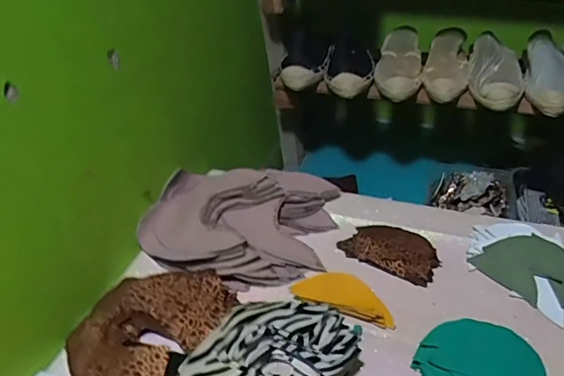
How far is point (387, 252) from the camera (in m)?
0.731
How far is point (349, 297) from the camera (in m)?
0.658
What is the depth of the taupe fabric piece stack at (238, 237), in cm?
75.2
